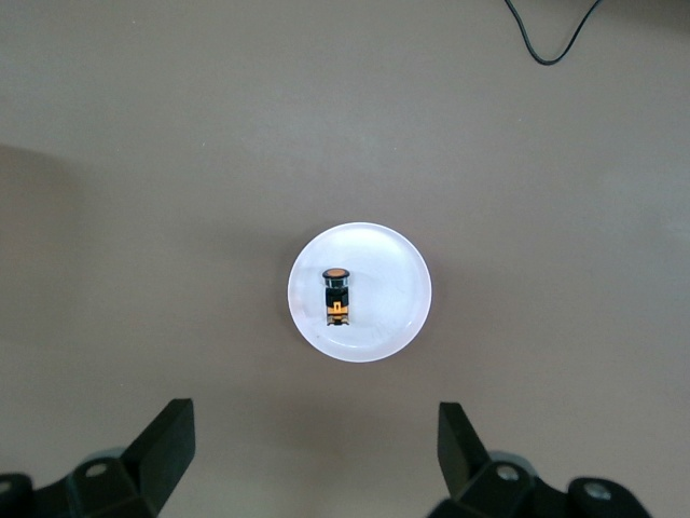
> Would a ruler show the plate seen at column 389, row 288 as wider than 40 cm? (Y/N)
N
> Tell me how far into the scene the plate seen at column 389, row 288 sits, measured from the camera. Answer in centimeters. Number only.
54.9
